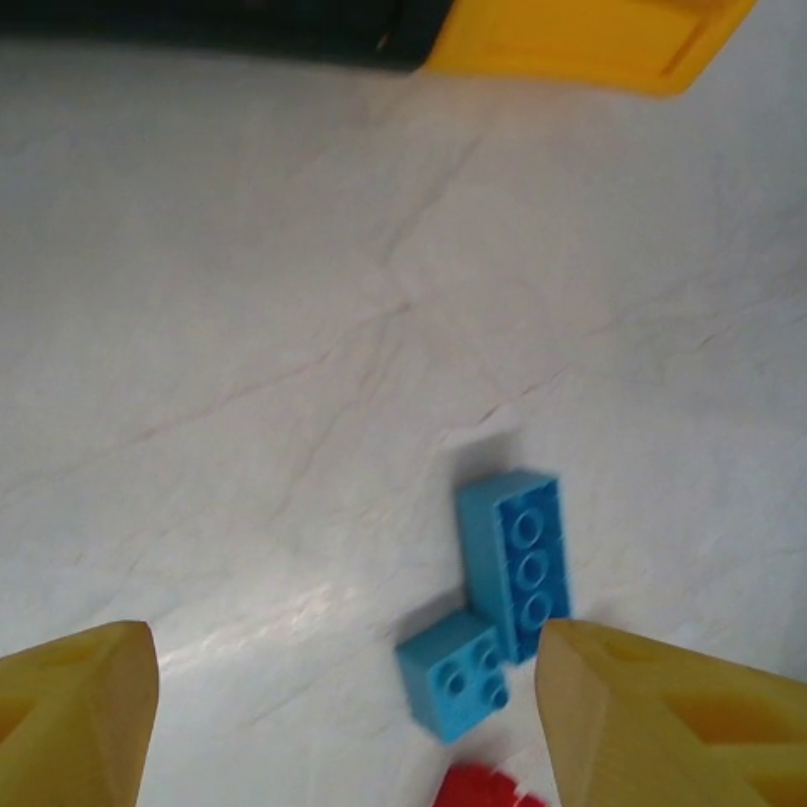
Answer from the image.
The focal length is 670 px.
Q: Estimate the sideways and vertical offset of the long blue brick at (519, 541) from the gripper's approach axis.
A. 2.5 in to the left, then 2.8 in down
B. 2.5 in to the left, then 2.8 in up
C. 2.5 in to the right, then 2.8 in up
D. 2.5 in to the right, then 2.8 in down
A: D
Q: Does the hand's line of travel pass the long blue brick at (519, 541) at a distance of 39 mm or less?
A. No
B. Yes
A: A
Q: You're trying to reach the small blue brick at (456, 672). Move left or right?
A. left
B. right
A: B
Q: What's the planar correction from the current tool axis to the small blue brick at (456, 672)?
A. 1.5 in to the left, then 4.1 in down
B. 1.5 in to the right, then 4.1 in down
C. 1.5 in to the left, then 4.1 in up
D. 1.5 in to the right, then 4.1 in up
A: B
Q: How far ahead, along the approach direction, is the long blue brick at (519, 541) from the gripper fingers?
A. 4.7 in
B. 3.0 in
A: A
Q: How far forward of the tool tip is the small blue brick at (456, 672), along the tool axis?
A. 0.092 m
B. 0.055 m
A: A
